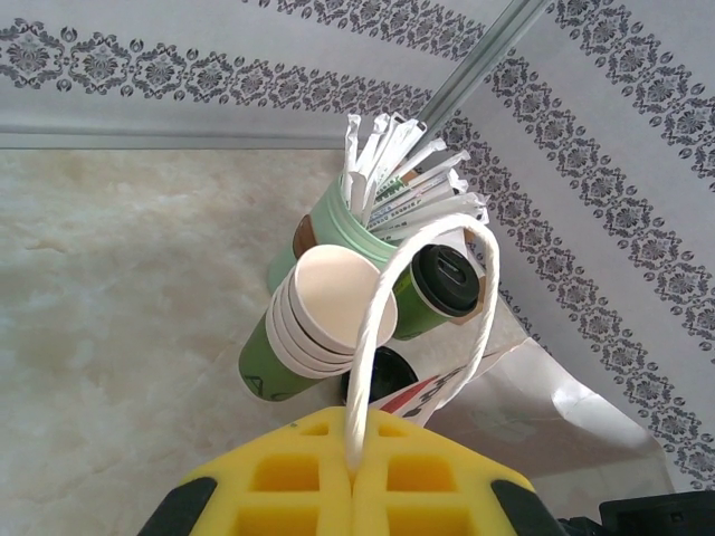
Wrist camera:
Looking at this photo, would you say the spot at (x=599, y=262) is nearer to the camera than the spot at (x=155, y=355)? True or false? False
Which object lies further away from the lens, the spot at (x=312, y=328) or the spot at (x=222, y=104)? spot at (x=222, y=104)
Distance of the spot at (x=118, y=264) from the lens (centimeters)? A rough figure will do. 41
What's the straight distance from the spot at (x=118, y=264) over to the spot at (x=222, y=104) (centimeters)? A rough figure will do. 27
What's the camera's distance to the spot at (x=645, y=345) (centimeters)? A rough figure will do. 67
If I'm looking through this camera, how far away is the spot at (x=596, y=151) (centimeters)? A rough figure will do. 67
